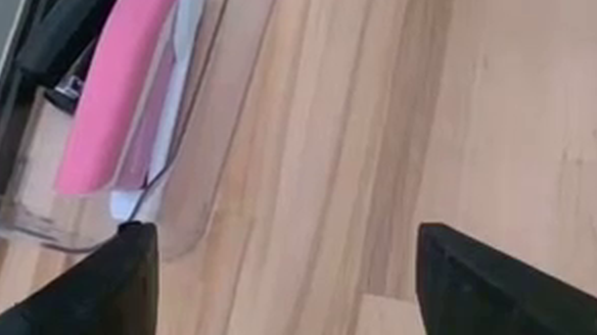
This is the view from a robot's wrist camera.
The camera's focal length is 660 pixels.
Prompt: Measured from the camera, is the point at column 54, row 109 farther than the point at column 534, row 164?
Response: yes

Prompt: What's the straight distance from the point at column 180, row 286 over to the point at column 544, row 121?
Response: approximately 22.8 centimeters

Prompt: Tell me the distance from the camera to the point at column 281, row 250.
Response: approximately 38.9 centimeters

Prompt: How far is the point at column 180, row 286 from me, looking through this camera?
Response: approximately 39.5 centimeters

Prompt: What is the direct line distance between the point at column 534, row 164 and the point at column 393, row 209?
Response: approximately 7.9 centimeters

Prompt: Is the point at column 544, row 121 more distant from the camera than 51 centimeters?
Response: no

